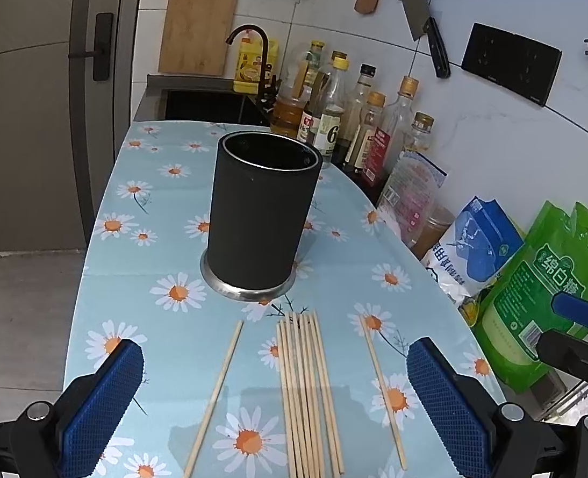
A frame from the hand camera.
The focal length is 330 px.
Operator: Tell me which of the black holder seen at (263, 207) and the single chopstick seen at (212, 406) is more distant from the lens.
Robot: black holder
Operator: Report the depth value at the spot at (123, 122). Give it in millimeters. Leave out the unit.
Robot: 1189
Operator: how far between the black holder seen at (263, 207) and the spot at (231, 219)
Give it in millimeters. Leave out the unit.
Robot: 37
